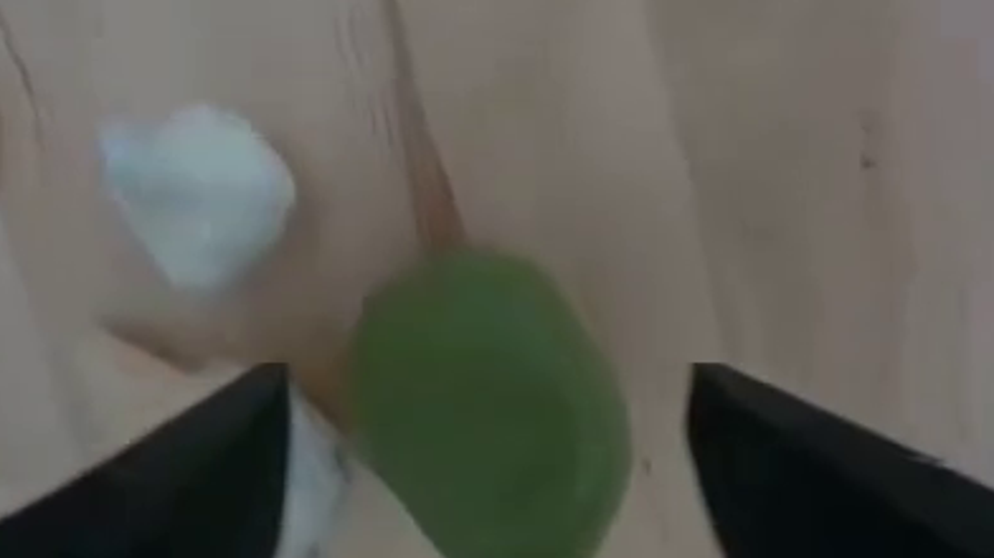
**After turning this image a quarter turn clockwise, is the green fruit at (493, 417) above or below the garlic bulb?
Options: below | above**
below

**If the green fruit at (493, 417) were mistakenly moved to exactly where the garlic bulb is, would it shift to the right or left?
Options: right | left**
left

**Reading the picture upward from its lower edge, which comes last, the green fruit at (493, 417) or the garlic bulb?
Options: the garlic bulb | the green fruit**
the garlic bulb

